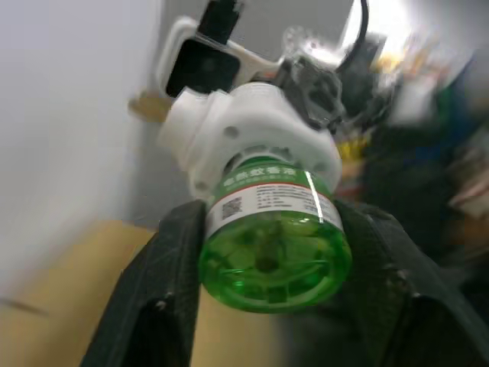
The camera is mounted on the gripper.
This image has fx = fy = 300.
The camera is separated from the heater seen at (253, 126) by 0.109 m.
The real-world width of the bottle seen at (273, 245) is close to 0.039 m.
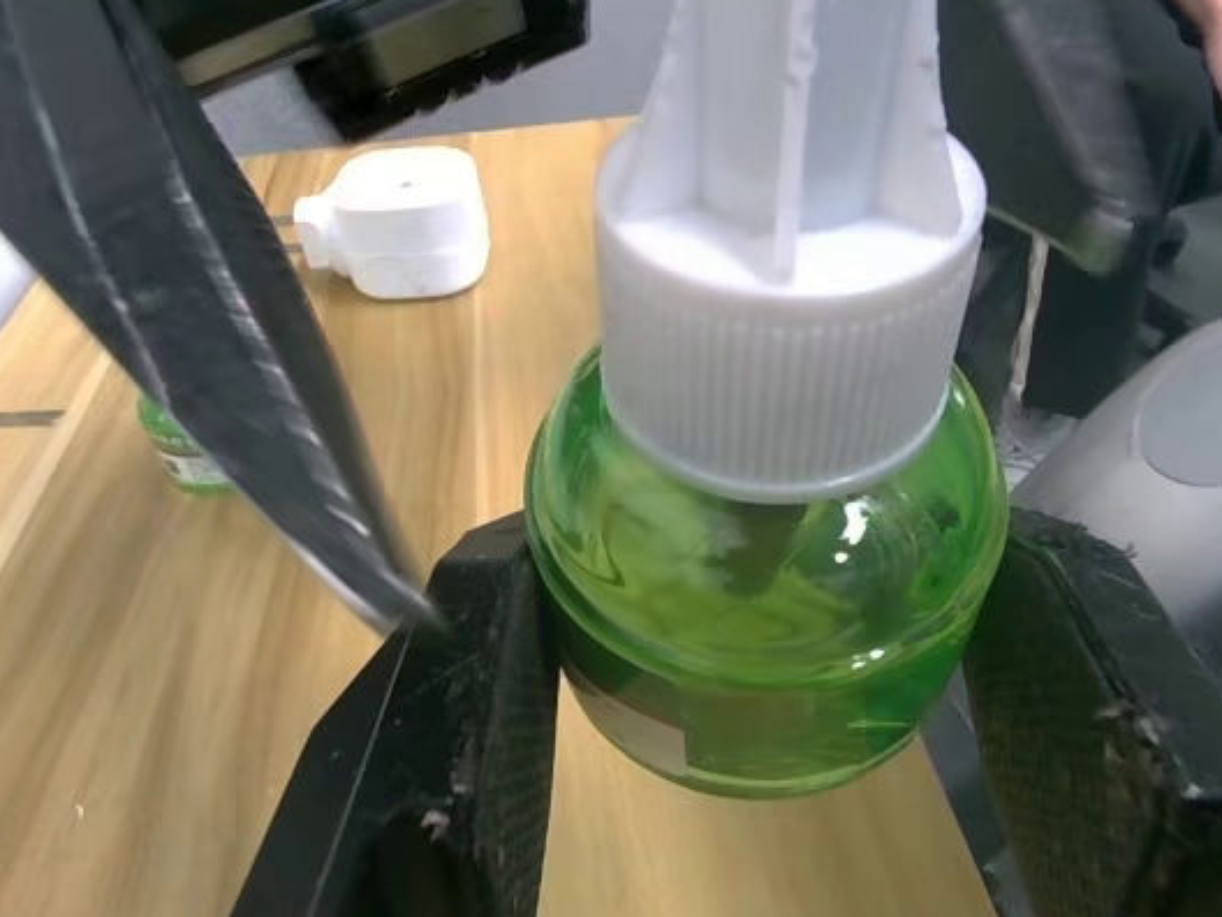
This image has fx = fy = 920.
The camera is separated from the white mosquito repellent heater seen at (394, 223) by 0.358 m.
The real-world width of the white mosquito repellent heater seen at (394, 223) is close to 0.076 m.
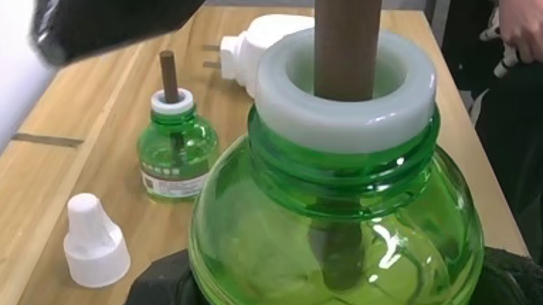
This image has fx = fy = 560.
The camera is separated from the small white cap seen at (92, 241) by 0.252 m.
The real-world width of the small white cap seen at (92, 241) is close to 0.026 m.
